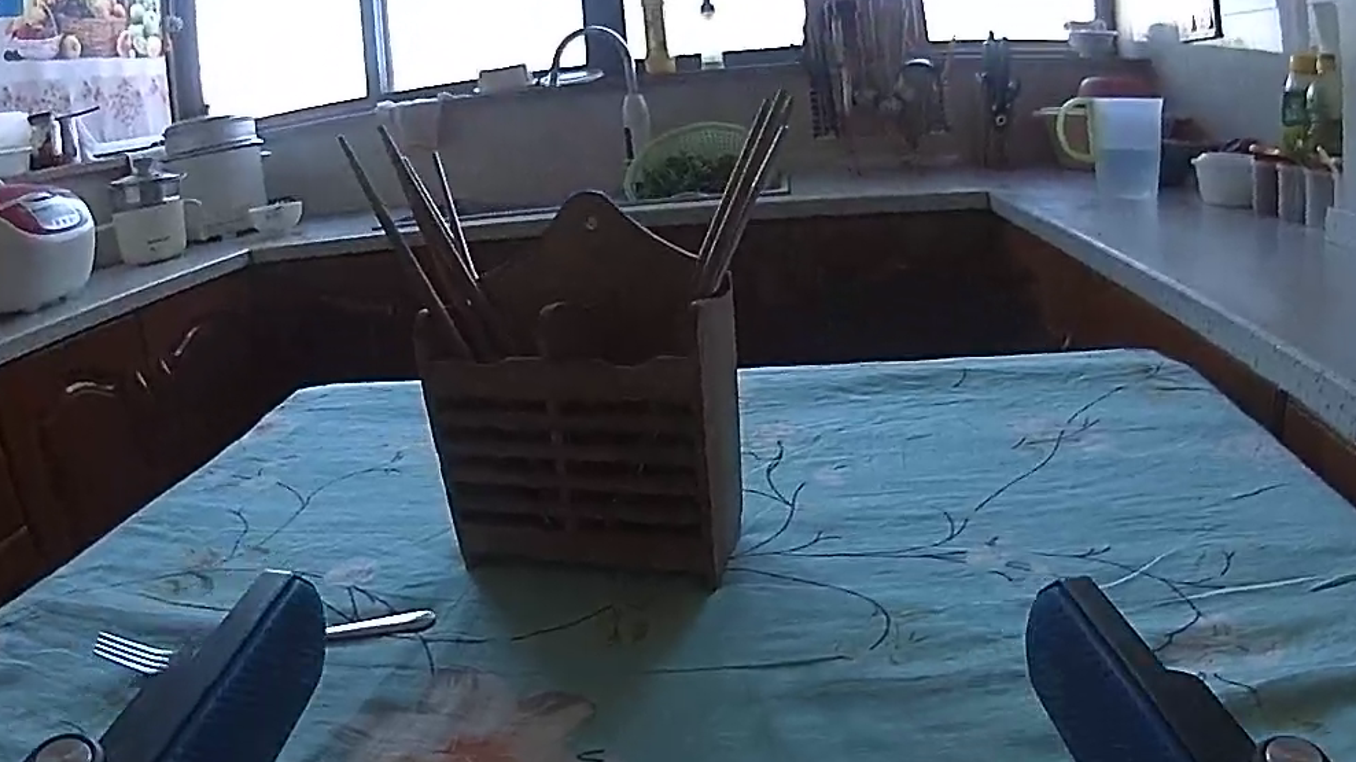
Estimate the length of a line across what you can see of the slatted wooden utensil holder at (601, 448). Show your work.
Physical size ≈ 18.9 cm
Edge pixels: (569, 203), (586, 565)
Apparent size = √((586 - 569)² + (565 - 203)²) = 362 px
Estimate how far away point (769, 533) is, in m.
0.445
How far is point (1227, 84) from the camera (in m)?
1.342
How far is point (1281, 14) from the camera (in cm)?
109.2
